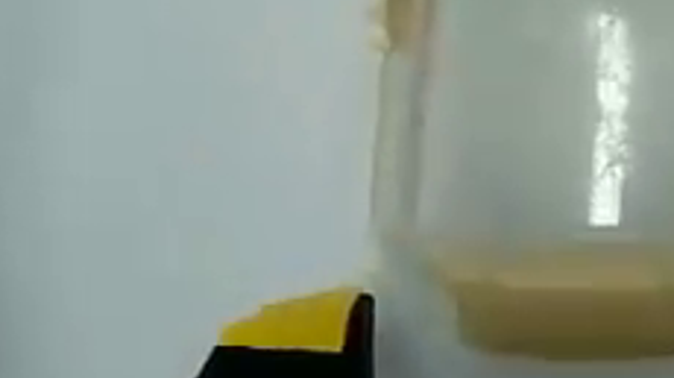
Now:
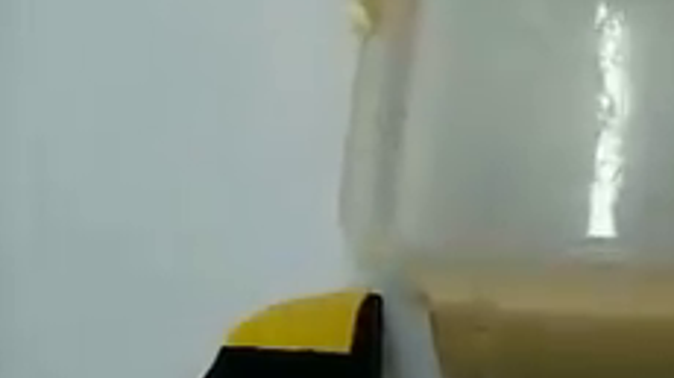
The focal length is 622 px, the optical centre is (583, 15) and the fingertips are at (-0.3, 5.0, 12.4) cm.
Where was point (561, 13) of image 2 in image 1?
[563, 26]
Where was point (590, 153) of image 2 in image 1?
[588, 152]
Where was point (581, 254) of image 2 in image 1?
[578, 239]
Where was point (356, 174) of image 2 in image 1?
[382, 172]
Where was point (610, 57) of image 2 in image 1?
[604, 66]
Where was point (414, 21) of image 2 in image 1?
[430, 37]
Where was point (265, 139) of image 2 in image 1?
[293, 143]
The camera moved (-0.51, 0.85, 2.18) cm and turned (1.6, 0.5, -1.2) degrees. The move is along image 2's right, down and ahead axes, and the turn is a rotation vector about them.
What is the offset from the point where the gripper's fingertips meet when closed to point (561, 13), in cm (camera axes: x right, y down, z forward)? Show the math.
In image 1: (563, 26)
Lens distortion: small
With the camera's turn undone = (563, 26) rotated by (-1.6, -0.5, 1.2) degrees = (557, 43)
Shift in y = 43 - 13 = 30 px
Pixels from centre = 43 - 15 = 28 px
Depth = (focal length * move down - pixels from centre * move ahead) / shift = (622 * 0.85 - 28 * 2.18) / 30 = (528.7 - 61.04) / 30 = 467.66 / 30 = 15.6 cm
Right of the camera = (x - centre x) * depth / focal length = (561 - 583) * 15.6 / 622 = -0.6 cm
Down from the camera = (y - centre y) * depth / focal length = (13 - 15) * 15.6 / 622 = -0.1 cm
From the fingertips = (right, down, depth) - fingertips = (-0.6, -0.1, 15.6) - (-0.3, 5.0, 12.4) = (-0.3, -5.1, 3.2) cm
Between the fingers? no
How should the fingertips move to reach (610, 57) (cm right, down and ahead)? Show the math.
In image 1: (604, 66)
Lens distortion: small
With the camera's turn undone = (604, 66) rotated by (-1.6, -0.5, 1.2) degrees = (597, 84)
Shift in y = 84 - 57 = 27 px
Pixels from centre = 84 - 15 = 69 px
Depth = (focal length * move down - pixels from centre * move ahead) / shift = (622 * 0.85 - 69 * 2.18) / 27 = (528.7 - 150.42) / 27 = 378.28 / 27 = 14.0 cm
Right of the camera = (x - centre x) * depth / focal length = (610 - 583) * 14.0 / 622 = 0.6 cm
Down from the camera = (y - centre y) * depth / focal length = (57 - 15) * 14.0 / 622 = 0.9 cm
From the fingertips = (right, down, depth) - fingertips = (0.6, 0.9, 14.0) - (-0.3, 5.0, 12.4) = (0.9, -4.1, 1.6) cm
Between the fingers? no
